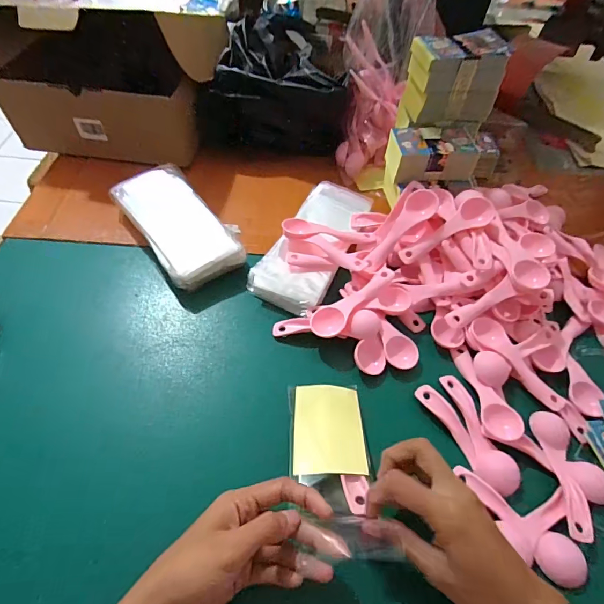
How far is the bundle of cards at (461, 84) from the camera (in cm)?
48.6
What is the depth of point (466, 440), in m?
0.362
